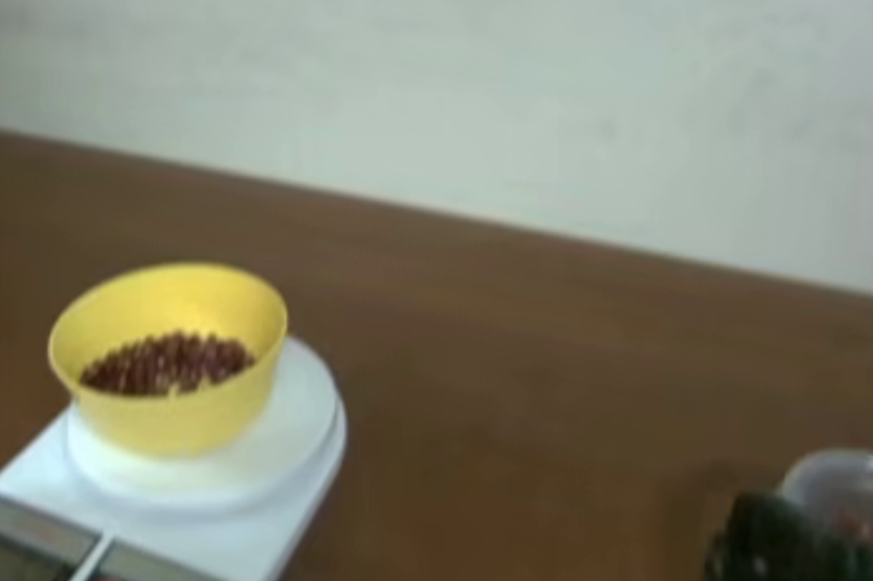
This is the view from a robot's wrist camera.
### Identify whether the bowl @ [159, 300] is left or right of the gripper in the image. Reply in plain English.
Left for the bowl @ [159, 300].

### Give the vertical distance between the gripper's pointing direction and the scale @ [122, 549] in the hand-mounted camera view. [mm] Reply in plain English.
Shift 217 mm down to line up.

### Which side would I find the scale @ [122, 549] on relative to my fingers, left or right? Reply in plain English.
Left for the scale @ [122, 549].

### Along the gripper's pointing direction, would the bowl @ [159, 300] lie beyond a 200 mm advance? Return a boolean.
true

### How far in the gripper's pointing direction does the scale @ [122, 549] lie beyond the fingertips? [mm] Reply in plain English.
203 mm forward.

